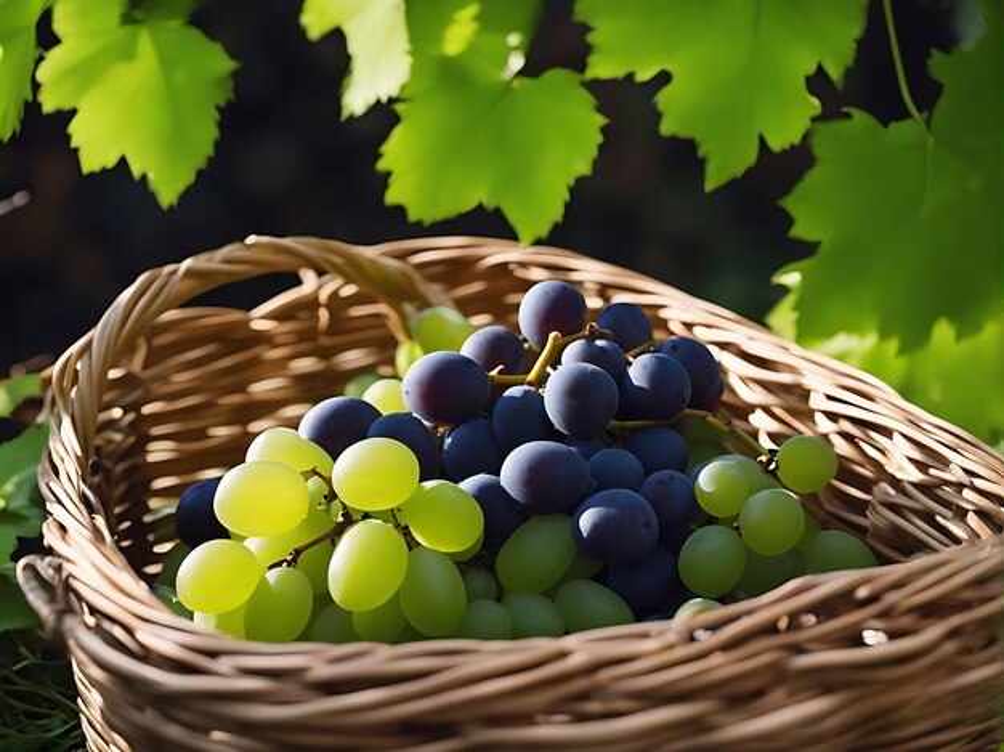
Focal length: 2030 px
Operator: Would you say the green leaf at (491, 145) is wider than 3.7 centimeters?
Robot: yes
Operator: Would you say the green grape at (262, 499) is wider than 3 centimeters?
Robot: no
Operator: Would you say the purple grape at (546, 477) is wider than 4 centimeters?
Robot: no
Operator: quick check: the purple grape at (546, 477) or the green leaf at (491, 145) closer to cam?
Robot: the purple grape
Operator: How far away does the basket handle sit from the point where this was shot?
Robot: ~61.4 centimeters
